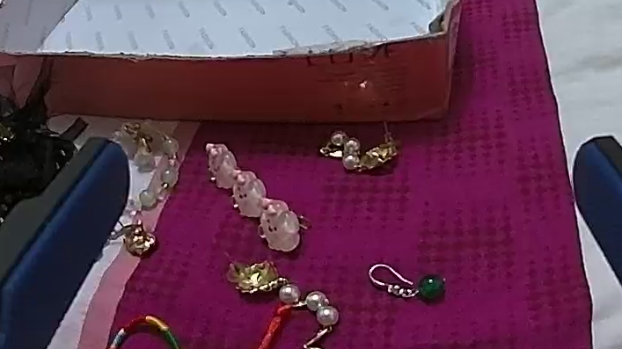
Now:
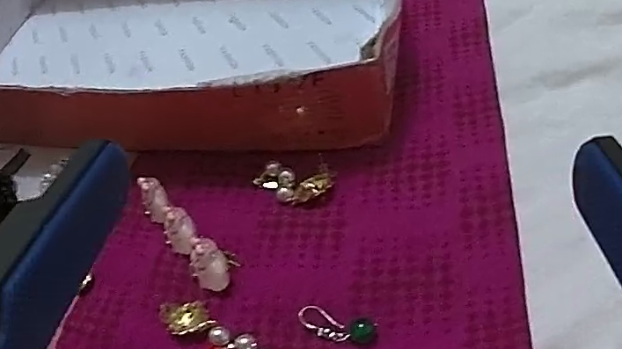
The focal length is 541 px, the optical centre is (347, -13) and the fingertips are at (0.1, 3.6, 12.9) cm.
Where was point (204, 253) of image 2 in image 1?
[276, 214]
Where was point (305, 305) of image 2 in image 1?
[374, 264]
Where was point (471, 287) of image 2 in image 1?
[531, 246]
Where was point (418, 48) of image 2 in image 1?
[472, 32]
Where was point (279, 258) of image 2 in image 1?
[346, 221]
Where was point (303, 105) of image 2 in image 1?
[367, 79]
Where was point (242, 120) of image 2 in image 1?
[308, 91]
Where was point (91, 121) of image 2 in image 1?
[156, 90]
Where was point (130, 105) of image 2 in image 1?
[199, 73]
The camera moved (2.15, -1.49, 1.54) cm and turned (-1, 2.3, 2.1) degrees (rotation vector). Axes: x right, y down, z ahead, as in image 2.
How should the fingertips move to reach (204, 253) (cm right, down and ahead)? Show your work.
Match in image 1: (276, 214)
Lens distortion: too large to triangulate
Depth ≈ 18.3 cm
Right of the camera ≈ -5.4 cm
Down from the camera ≈ 10.1 cm
From the fingertips = (right, down, depth) - fingertips = (-5.4, 10.1, 18.3) - (0.1, 3.6, 12.9) = (-5.5, 6.5, 5.4) cm
Between the fingers? no
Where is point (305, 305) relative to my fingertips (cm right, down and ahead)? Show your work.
Match in image 1: (374, 264)
Lens distortion: too large to triangulate
Depth ≈ 17.4 cm
Right of the camera ≈ -1.5 cm
Down from the camera ≈ 11.7 cm
From the fingertips = (right, down, depth) - fingertips = (-1.5, 11.7, 17.4) - (0.1, 3.6, 12.9) = (-1.6, 8.1, 4.5) cm
Between the fingers? no
